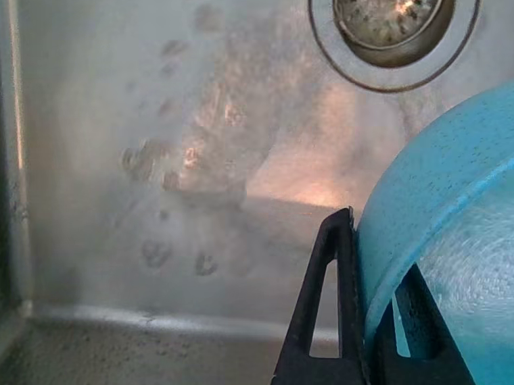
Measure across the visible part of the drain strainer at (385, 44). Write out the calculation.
True span ≈ 10.6 cm
Opposite edges: (318, 44), (463, 44)
Span in pixels = 463 - 318 = 145 px
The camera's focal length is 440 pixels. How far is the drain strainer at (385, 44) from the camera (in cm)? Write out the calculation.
Distance = focal length · true span / span in pixels = 440 · 10.6 / 145 = 32.2 cm
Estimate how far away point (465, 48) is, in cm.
31.9
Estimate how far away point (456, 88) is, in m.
0.328
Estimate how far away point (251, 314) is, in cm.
36.4
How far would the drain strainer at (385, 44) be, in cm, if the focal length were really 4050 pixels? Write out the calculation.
Distance = focal length · true span / span in pixels = 4050 · 10.6 / 145 = 296.1 cm
